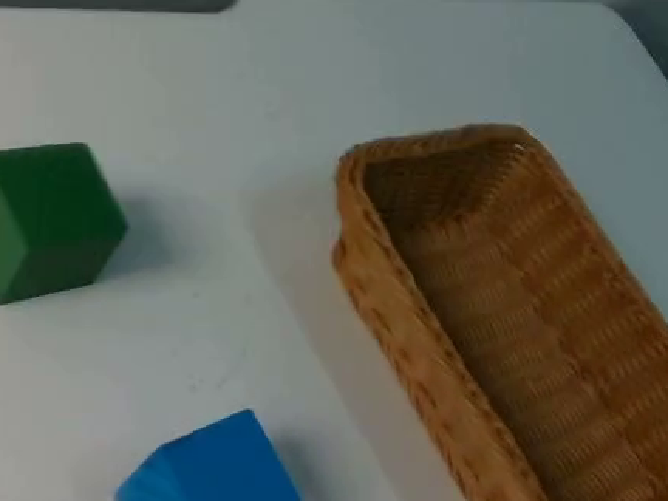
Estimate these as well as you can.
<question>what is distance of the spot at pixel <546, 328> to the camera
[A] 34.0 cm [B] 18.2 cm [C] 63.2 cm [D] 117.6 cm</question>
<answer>C</answer>
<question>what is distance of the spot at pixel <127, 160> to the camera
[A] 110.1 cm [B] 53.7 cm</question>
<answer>B</answer>
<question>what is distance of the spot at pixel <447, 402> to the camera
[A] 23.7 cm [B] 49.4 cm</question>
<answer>B</answer>
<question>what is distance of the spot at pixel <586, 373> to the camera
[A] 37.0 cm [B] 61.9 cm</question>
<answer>B</answer>
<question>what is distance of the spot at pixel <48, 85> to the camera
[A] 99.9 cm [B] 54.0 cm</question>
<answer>B</answer>
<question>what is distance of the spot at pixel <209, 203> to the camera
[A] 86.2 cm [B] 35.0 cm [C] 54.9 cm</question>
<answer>C</answer>
